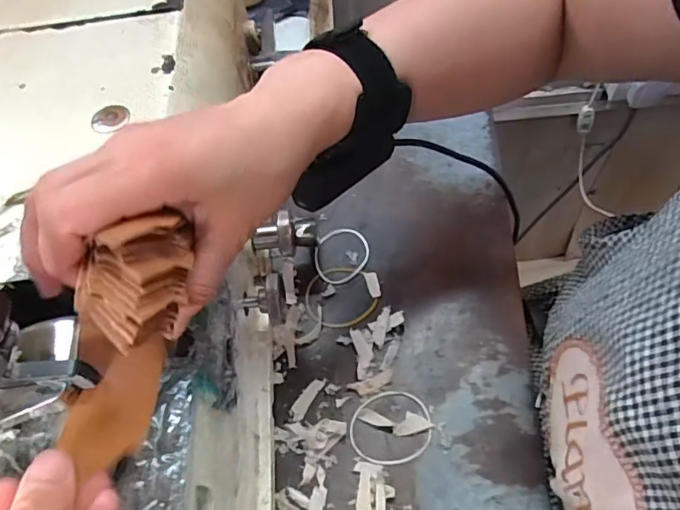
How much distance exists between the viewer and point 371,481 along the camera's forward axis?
13.55 inches

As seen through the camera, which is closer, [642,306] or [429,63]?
[642,306]

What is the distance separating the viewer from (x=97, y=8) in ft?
1.322

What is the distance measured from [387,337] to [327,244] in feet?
0.313

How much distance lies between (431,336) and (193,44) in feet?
0.894

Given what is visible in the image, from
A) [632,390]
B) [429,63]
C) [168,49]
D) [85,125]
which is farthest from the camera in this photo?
[168,49]

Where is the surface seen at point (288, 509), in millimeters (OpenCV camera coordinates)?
(-33, 162, 339)

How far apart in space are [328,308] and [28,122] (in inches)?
9.43

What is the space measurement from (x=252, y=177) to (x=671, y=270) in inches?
7.00

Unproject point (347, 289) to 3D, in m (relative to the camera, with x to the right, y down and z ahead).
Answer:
(0.006, 0.027, 0.421)

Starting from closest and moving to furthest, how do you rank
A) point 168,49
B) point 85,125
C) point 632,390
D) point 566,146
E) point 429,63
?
point 632,390, point 429,63, point 85,125, point 168,49, point 566,146

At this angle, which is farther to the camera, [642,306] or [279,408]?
[279,408]

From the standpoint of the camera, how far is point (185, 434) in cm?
25.1

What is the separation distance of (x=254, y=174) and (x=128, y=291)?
73 millimetres

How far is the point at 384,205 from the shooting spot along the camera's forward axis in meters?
0.458

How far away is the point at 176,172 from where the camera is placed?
0.218m

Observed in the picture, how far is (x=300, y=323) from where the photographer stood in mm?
405

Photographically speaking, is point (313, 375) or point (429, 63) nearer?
point (429, 63)

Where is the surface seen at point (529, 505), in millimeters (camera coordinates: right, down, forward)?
(118, 156, 333)

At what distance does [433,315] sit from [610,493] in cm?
19.0

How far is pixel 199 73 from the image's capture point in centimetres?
37.7

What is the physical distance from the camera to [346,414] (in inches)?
14.50

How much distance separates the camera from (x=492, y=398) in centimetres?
36.9
